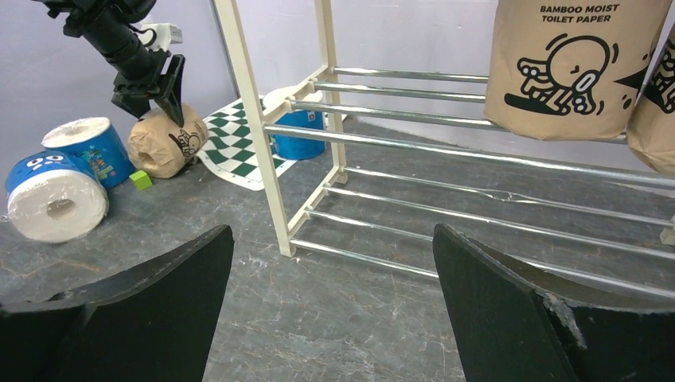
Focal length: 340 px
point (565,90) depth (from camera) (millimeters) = 236
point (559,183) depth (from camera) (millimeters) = 523
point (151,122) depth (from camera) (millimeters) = 592
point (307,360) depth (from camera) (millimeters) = 344
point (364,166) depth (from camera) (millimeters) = 608
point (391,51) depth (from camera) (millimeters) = 657
